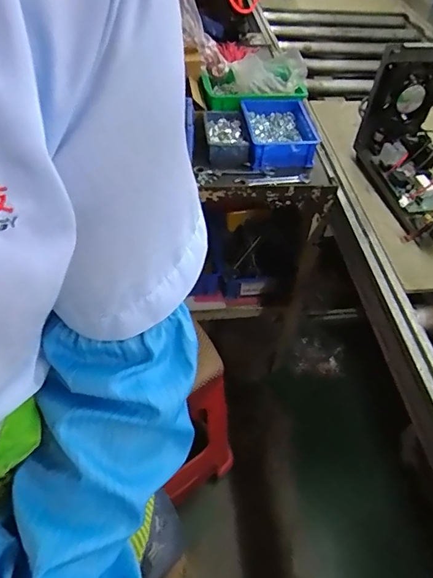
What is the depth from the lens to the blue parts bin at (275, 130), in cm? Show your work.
Edges: (248, 135), (318, 135)
Actual size across the view ≈ 16.2 cm
Apparent size = 318 − 248 = 70 px
Focal length ≈ 450 px
Distance from the camera = focal length × actual size / apparent size = 450 × 16.2 / 70 = 104.1 cm
